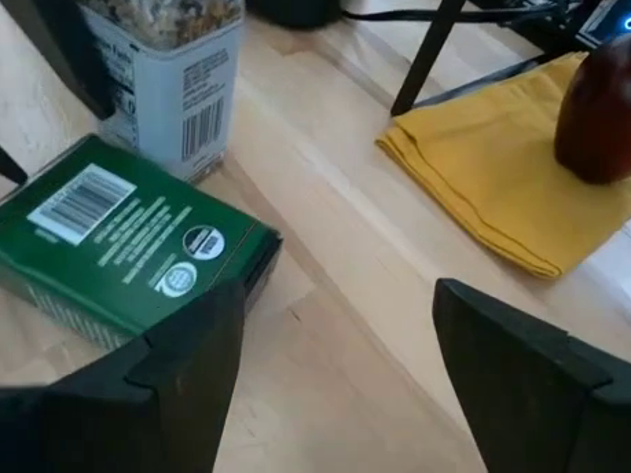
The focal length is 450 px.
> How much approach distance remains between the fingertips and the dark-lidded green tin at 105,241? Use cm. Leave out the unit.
3.1
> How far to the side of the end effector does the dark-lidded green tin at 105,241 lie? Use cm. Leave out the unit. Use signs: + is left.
7.1
